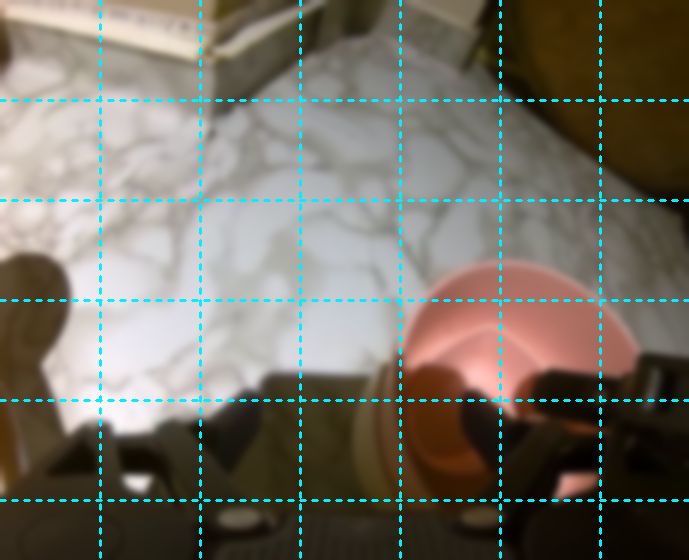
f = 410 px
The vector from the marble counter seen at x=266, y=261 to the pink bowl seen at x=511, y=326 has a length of thirteen centimetres.
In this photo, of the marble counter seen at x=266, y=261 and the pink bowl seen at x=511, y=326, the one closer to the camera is the pink bowl.
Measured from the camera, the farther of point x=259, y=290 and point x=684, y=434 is point x=259, y=290.
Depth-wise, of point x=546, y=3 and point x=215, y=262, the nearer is point x=215, y=262.
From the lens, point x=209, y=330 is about twenty centimetres away.
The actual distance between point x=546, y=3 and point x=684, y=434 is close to thirty-nine centimetres.
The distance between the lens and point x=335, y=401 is twenty centimetres.
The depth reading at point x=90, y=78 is twenty-seven centimetres.
